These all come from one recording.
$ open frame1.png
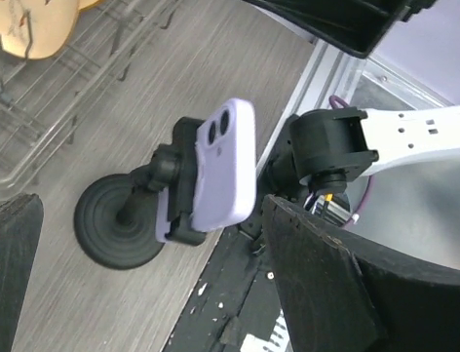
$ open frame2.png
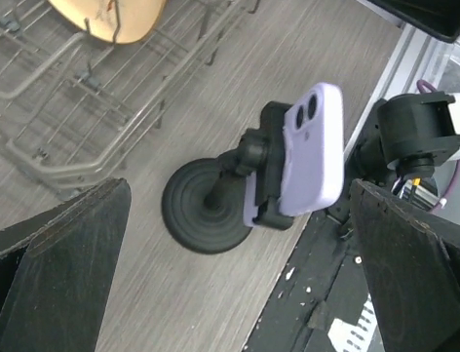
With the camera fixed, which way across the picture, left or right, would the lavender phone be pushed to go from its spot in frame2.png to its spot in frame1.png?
left

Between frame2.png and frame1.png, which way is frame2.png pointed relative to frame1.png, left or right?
left

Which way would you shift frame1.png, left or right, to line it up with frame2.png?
right

